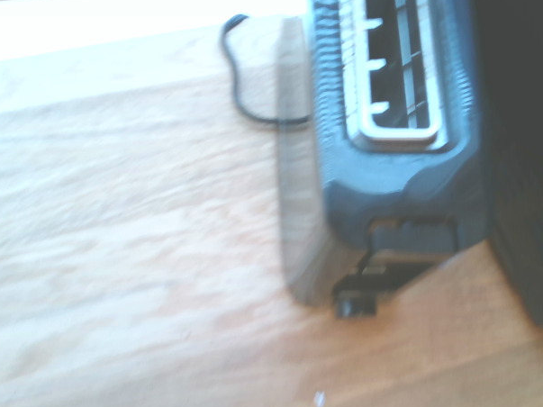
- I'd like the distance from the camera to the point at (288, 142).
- 15.6 in
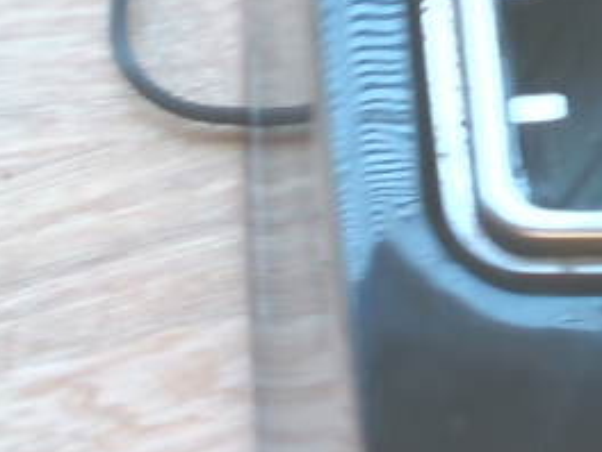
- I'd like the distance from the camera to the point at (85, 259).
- 13.9 in
